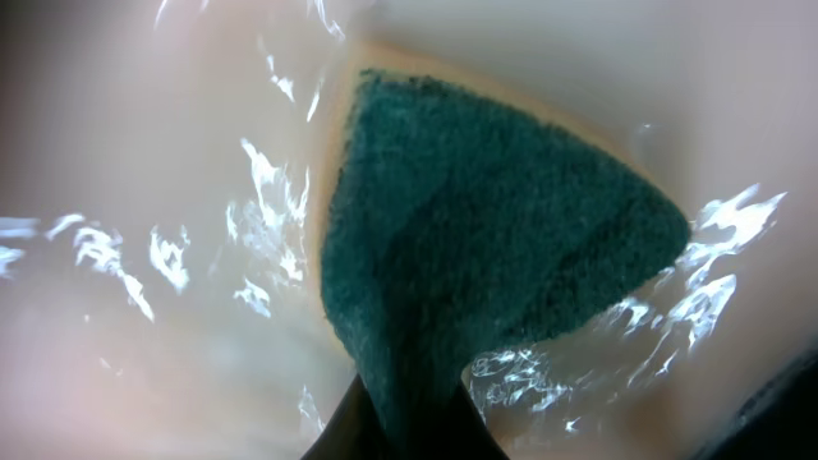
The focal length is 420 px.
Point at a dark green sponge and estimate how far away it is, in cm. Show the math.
Location: (501, 230)
Edges: (360, 85), (544, 339)
Apparent size = sqrt((544 - 360)^2 + (339 - 85)^2) = 314 px
Real size ≈ 6.5 cm
Depth = focal length * real size / apparent size = 420 * 6.5 / 314 = 8.7 cm
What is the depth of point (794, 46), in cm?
7.8
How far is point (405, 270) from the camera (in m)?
0.08
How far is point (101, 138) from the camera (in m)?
0.07
